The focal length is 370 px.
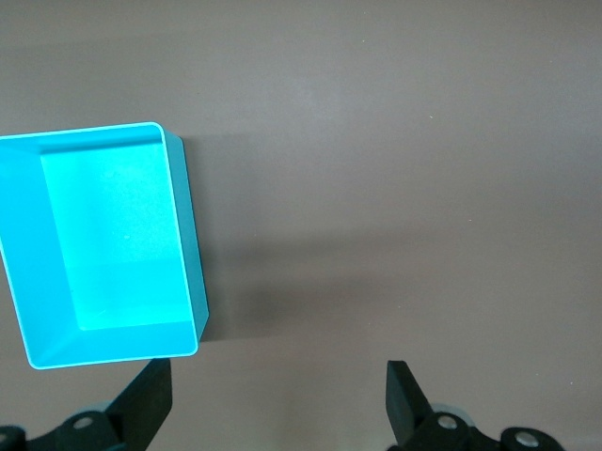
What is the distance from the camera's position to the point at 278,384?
635 mm

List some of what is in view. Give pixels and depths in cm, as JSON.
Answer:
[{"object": "bin", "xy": [104, 245], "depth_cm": 58.6}]

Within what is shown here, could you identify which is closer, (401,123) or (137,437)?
(137,437)

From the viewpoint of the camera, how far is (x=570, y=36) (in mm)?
534

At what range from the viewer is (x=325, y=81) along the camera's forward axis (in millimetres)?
543

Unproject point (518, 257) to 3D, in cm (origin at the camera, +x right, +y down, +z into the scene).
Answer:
(35.4, 4.7, 59.7)

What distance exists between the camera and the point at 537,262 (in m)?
0.60

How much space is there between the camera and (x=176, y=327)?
0.59 m

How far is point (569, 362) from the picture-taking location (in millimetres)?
633

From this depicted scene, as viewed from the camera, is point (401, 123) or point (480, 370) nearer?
point (401, 123)

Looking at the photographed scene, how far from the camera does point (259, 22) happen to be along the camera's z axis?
1.727 feet

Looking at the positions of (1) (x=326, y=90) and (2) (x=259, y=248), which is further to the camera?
(2) (x=259, y=248)

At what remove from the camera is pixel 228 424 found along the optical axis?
648 millimetres

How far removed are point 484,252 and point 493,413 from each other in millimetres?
304

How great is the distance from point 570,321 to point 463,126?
38.6 cm

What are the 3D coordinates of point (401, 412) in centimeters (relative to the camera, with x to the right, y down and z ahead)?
(3.4, 6.4, 12.6)

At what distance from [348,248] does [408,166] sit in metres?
0.16

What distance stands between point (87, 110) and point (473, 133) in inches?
23.25
